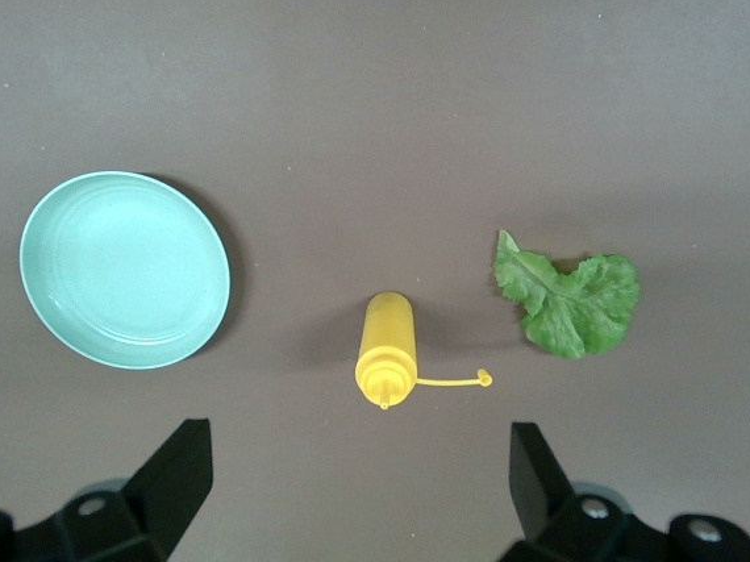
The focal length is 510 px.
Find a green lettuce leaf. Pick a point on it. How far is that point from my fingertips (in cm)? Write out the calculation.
Where the fingertips would meet: at (365, 433), depth ≈ 16.4 cm
Green lettuce leaf: at (578, 311), depth ≈ 51.5 cm
Forward = object depth - fingertip depth = 51.5 - 16.4 = 35.1 cm
Right of the fingertips ≈ 19.2 cm
Down from the fingertips ≈ 0.4 cm
Straight-line distance = √(forward² + right² + down²) = √(35.1² + 19.2² + 0.4²) = 40.0 cm
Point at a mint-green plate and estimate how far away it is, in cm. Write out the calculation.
Location: (123, 262)
Edges: (21, 269), (228, 269)
Size in pixels = 228 - 21 = 207 px
Physical size ≈ 19.7 cm
Distance = focal length · physical size / size in pixels = 510 · 19.7 / 207 = 48.5 cm
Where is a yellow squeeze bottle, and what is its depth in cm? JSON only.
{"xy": [386, 370], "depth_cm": 37.8}
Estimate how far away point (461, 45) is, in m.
0.461
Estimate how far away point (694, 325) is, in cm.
53.3
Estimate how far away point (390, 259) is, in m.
0.510
